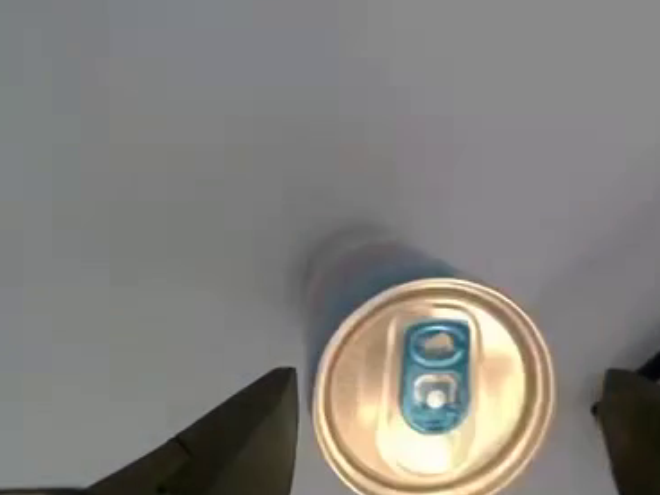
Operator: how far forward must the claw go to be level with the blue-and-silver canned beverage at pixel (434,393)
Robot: 1 cm
